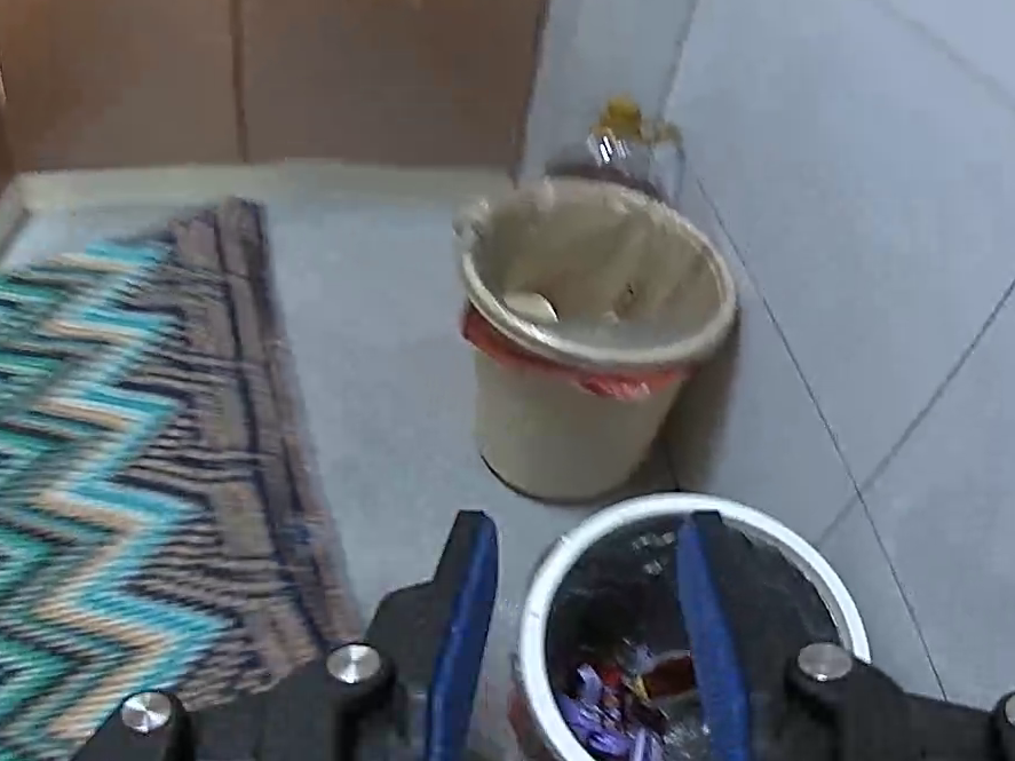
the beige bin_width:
234 mm.
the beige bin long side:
343 mm.
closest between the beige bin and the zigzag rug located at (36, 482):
The zigzag rug.
